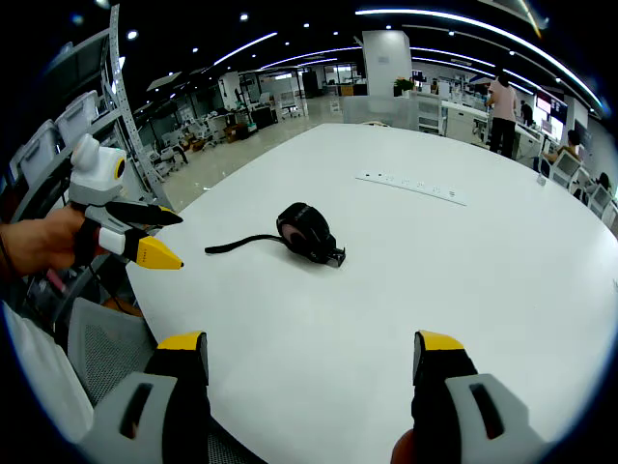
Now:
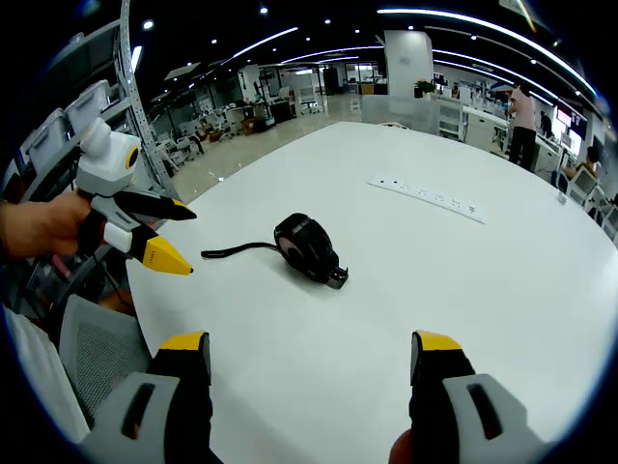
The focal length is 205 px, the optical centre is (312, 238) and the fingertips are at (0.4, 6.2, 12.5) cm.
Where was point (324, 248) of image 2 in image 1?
[324, 231]
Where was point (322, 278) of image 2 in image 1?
[322, 259]
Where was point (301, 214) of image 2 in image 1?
[301, 203]
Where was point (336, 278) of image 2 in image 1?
[335, 257]
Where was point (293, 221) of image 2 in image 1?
[294, 209]
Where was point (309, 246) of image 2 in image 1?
[311, 229]
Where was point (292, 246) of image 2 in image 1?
[294, 231]
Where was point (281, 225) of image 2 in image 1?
[283, 214]
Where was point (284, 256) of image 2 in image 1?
[286, 244]
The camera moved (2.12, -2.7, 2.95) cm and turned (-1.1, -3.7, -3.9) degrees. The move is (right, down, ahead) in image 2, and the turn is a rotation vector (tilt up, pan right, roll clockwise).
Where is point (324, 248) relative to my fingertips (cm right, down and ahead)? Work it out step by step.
Same point in image 1: (324, 231)
Lens distortion: small
Corrected for the turn = (324, 231) rotated by (1.1, 3.7, 3.9) degrees = (338, 228)
Parallax in y = 228 - 248 = -20 px
Pixels from centre = 228 - 238 = -10 px
Depth = (focal length * move down - pixels from centre * move ahead) / parallax = (205 * (-2.7) - (-10) * 2.95) / (-20) = (-553.5 - (-29.5)) / (-20) = -524 / (-20) = 26.2 cm
Right of the camera = (x - centre x) * depth / focal length = (324 - 312) * 26.2 / 205 = 1.5 cm
Down from the camera = (y - centre y) * depth / focal length = (248 - 238) * 26.2 / 205 = 1.3 cm
Offset = (right, down, depth) - fingertips = (1.5, 1.3, 26.2) - (0.4, 6.2, 12.5) = (1.1, -4.9, 13.7) cm
If I closed now, would that point be between the fingertips? no
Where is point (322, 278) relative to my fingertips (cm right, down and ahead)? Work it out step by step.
Same point in image 1: (322, 259)
Lens distortion: small
Corrected for the turn = (322, 259) rotated by (1.1, 3.7, 3.9) degrees = (334, 256)
Parallax in y = 256 - 278 = -22 px
Pixels from centre = 256 - 238 = 18 px
Depth = (focal length * move down - pixels from centre * move ahead) / parallax = (205 * (-2.7) - 18 * 2.95) / (-22) = (-553.5 - 53.1) / (-22) = -606.6 / (-22) = 27.6 cm
Right of the camera = (x - centre x) * depth / focal length = (322 - 312) * 27.6 / 205 = 1.3 cm
Down from the camera = (y - centre y) * depth / focal length = (278 - 238) * 27.6 / 205 = 5.4 cm
Offset = (right, down, depth) - fingertips = (1.3, 5.4, 27.6) - (0.4, 6.2, 12.5) = (0.9, -0.8, 15.1) cm
If I closed now, would that point be between the fingertips? no
